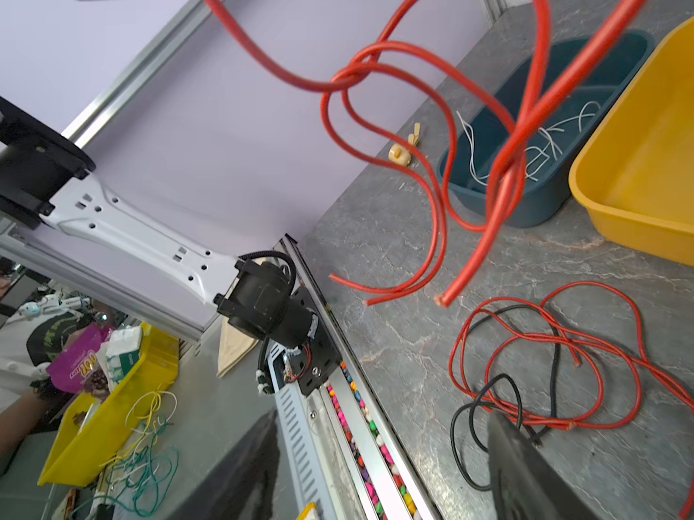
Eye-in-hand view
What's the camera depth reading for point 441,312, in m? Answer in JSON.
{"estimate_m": 0.370}
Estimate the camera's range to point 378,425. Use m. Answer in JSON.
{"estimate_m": 0.353}
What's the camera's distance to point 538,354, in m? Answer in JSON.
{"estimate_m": 0.274}
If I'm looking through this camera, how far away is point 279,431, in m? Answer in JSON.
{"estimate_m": 0.448}
